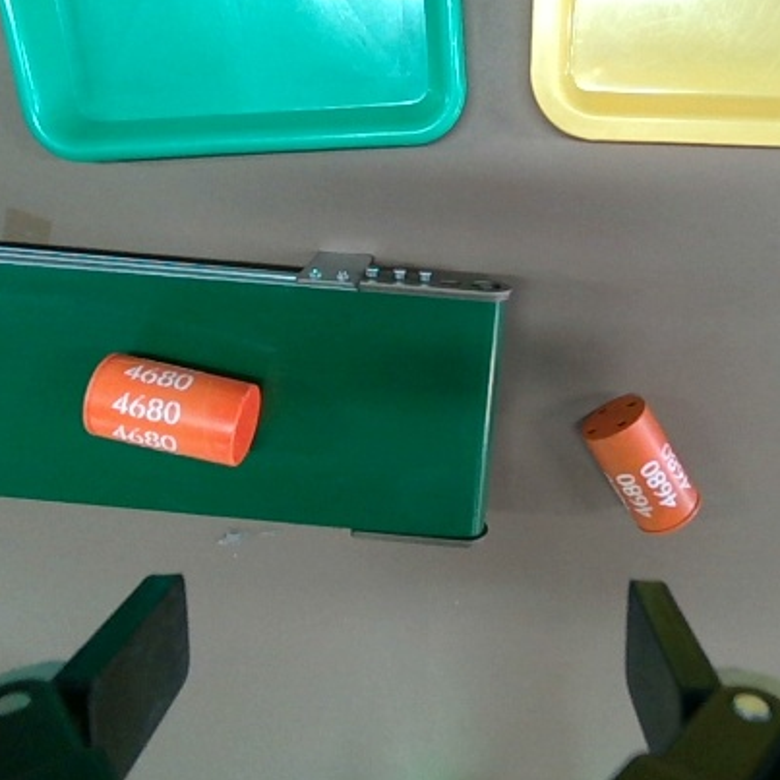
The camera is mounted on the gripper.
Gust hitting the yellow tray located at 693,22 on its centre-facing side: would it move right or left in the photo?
right
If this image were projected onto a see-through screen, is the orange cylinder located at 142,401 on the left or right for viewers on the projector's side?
left
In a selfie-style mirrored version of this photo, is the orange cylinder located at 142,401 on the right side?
yes
